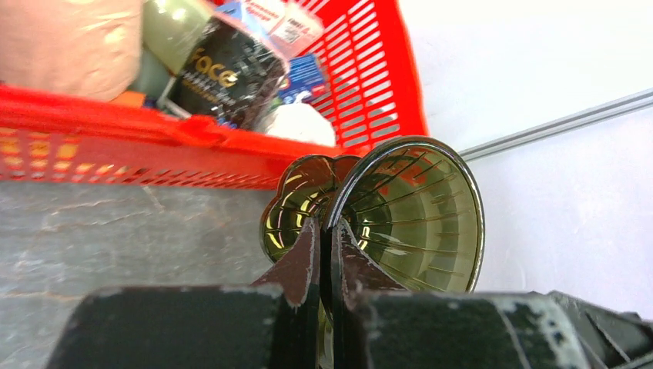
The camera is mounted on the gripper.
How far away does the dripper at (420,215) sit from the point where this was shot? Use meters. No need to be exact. 0.20
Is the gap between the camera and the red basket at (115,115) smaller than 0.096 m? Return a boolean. false
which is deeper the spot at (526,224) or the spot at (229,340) spot at (526,224)
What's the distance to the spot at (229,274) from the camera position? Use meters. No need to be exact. 0.44
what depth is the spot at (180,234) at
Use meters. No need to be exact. 0.41
